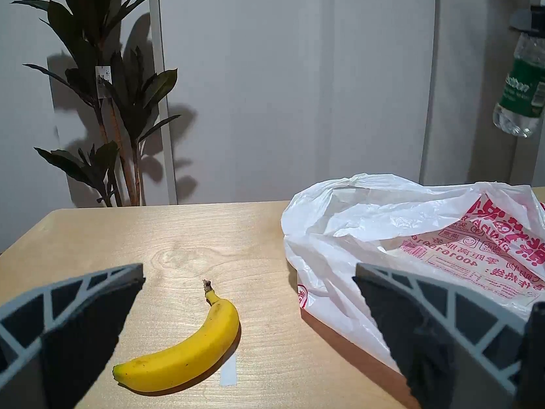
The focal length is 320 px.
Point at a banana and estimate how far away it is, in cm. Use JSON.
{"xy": [167, 369], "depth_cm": 24.2}
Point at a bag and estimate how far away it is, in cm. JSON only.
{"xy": [483, 236], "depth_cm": 42.2}
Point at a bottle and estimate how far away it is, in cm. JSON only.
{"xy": [518, 110], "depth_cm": 36.6}
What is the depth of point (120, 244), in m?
0.47
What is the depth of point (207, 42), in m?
1.54
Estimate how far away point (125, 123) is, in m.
1.33
